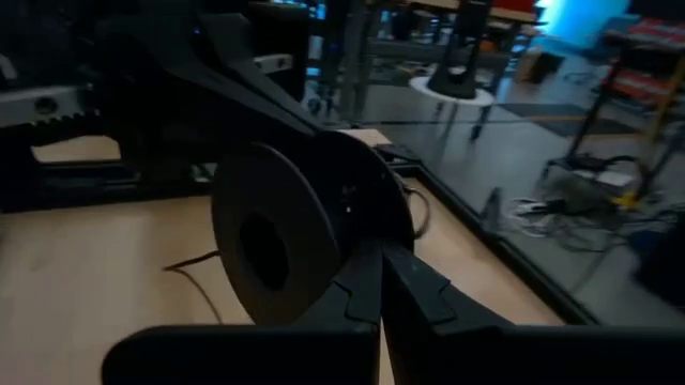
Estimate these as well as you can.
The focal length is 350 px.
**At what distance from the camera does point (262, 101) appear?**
I'd estimate 0.135 metres.

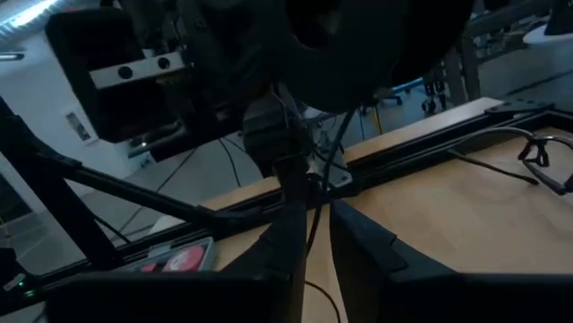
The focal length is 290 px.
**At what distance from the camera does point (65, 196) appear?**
I'd estimate 0.452 metres.

